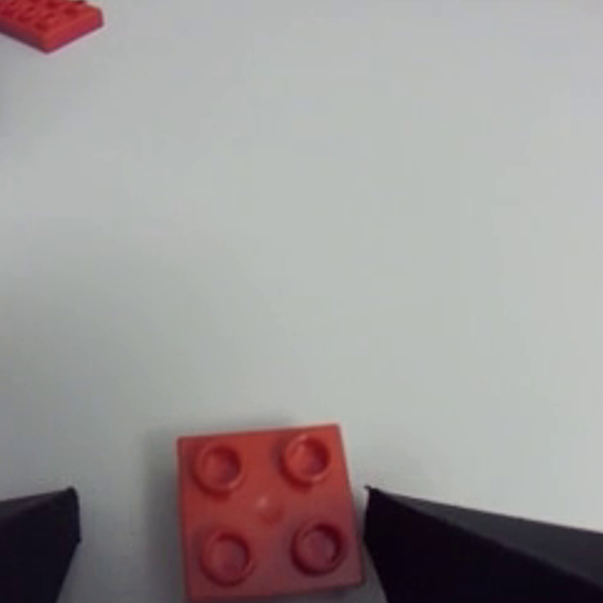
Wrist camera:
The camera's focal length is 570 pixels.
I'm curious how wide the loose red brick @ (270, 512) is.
3.2 centimeters.
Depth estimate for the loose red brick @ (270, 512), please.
10.0 centimeters.
